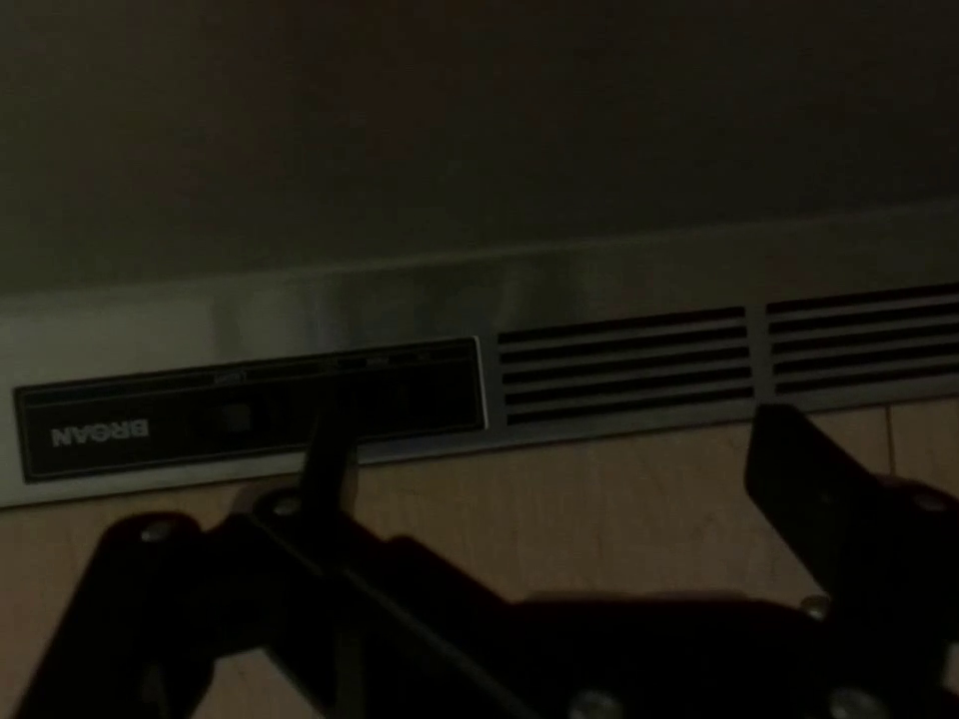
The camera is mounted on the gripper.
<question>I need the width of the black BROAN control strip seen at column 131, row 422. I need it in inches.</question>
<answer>Best guess: 1.1 in.</answer>
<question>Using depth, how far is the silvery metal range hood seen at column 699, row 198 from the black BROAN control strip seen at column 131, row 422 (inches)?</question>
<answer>About 7.3 in, straight-line.</answer>
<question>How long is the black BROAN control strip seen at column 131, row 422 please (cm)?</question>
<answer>About 14.3 cm, I think.</answer>
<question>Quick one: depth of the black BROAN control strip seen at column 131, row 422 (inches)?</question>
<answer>Somewhere near 9.0 in.</answer>
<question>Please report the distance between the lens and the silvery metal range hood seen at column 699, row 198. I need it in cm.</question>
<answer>Estimated at 21.8 cm.</answer>
